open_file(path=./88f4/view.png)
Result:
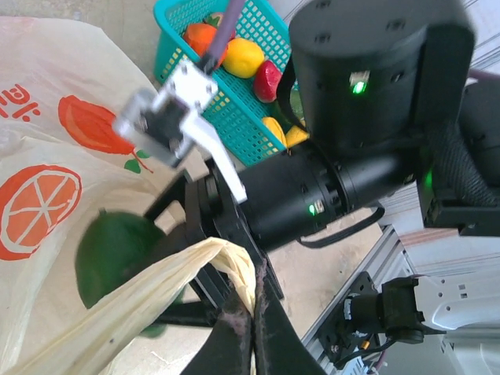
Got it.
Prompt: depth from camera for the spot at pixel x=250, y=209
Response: Approx. 173 millimeters

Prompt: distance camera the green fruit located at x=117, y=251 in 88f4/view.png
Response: Approx. 190 millimeters

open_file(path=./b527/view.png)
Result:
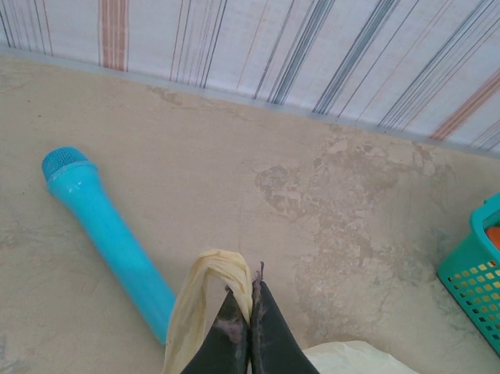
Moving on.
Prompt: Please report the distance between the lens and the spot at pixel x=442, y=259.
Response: Approx. 457 millimeters

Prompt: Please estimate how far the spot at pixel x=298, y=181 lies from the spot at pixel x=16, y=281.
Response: Approx. 335 millimeters

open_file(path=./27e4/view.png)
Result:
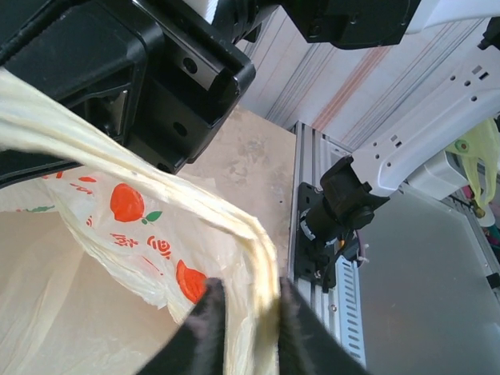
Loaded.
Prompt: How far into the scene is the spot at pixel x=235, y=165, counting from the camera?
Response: Approx. 554 millimeters

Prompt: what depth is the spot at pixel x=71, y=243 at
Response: Approx. 346 millimeters

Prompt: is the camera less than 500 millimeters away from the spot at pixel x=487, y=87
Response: Yes

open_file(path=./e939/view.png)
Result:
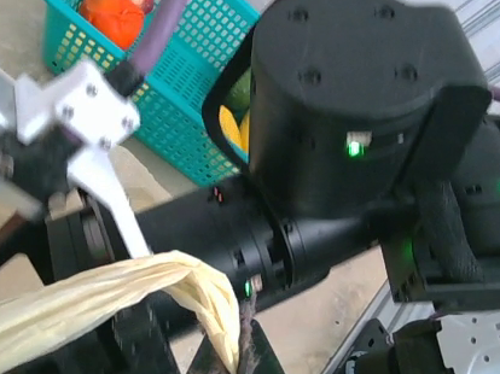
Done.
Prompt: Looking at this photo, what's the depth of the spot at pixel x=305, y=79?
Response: Approx. 134 millimeters

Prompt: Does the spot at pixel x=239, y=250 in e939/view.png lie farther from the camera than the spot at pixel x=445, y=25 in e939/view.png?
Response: Yes

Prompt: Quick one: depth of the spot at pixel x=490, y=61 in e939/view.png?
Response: Approx. 678 millimeters

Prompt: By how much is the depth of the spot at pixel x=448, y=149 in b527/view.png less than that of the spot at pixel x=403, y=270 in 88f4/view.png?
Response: 105 millimeters

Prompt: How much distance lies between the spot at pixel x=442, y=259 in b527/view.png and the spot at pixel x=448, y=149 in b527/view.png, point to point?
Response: Approx. 264 millimeters

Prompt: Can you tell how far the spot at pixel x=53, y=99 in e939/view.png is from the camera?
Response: Approx. 129 millimeters

